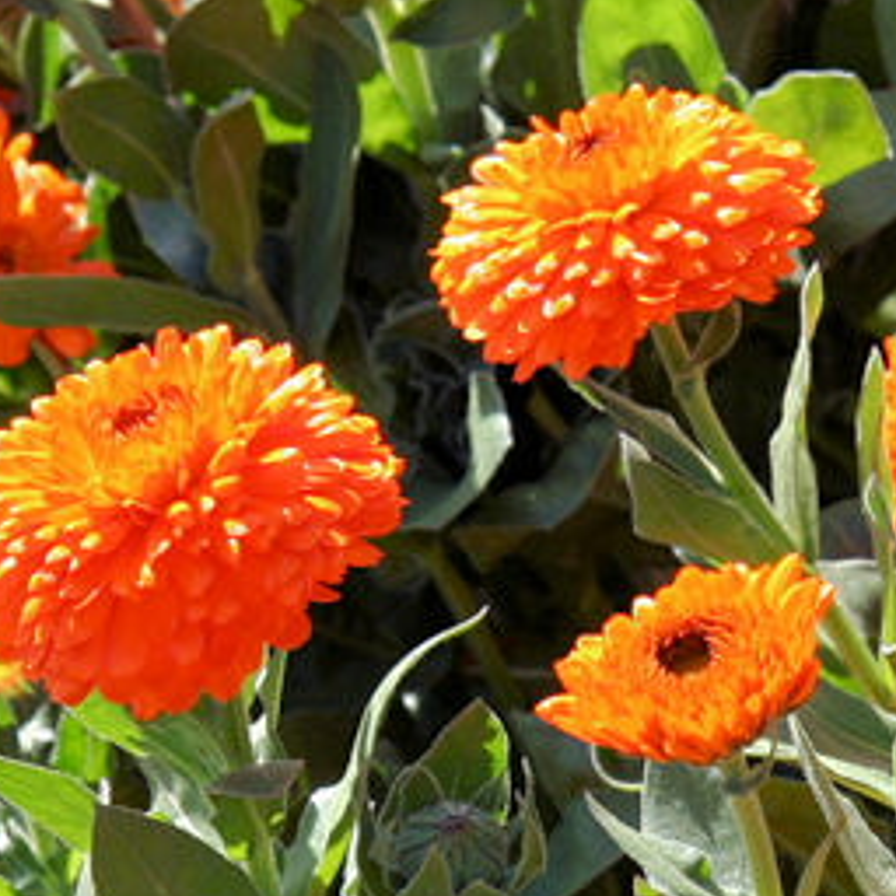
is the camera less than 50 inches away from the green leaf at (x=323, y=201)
yep
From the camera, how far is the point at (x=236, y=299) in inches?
30.9 inches
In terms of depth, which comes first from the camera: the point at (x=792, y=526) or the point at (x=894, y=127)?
the point at (x=792, y=526)
